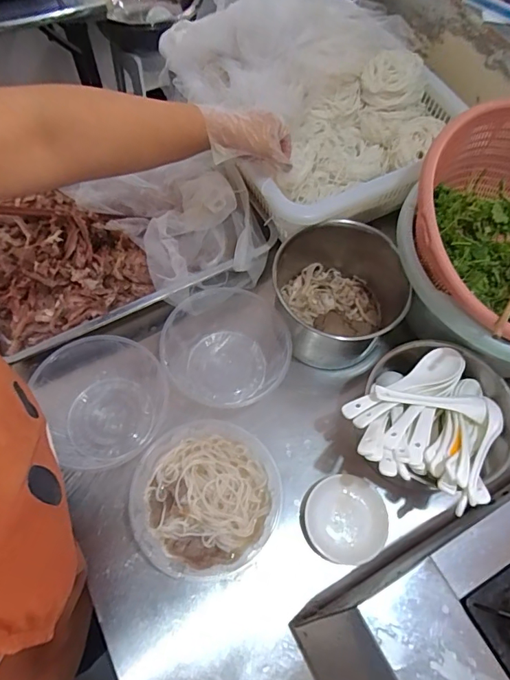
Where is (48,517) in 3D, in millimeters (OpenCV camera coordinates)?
(-136, 117, 293)

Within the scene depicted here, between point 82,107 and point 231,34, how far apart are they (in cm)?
41.0

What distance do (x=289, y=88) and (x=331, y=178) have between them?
15.0 centimetres

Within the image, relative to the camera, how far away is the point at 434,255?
474mm

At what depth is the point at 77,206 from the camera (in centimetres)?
66.8

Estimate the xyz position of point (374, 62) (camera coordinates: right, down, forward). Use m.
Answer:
(0.184, -0.425, 0.683)

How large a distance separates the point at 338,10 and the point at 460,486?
0.78 metres

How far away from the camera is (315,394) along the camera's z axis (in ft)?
2.00

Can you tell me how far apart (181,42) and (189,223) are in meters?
0.31

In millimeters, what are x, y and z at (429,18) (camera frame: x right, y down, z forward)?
(297, -547, 758)

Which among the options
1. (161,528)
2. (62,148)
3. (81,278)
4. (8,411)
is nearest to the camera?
(8,411)

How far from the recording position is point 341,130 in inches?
27.89

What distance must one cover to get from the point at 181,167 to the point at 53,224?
208 mm

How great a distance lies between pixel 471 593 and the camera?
1.330 feet

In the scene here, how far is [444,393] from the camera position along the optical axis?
0.53 m

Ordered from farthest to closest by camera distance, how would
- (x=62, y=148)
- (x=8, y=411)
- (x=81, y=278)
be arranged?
(x=81, y=278) → (x=62, y=148) → (x=8, y=411)

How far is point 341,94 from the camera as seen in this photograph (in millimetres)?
690

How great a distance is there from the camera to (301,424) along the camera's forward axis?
0.59m

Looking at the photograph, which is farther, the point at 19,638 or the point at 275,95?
the point at 275,95

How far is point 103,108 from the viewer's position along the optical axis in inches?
15.95

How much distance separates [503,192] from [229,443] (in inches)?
20.20

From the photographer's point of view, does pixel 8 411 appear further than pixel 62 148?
No

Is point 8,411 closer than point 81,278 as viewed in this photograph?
Yes
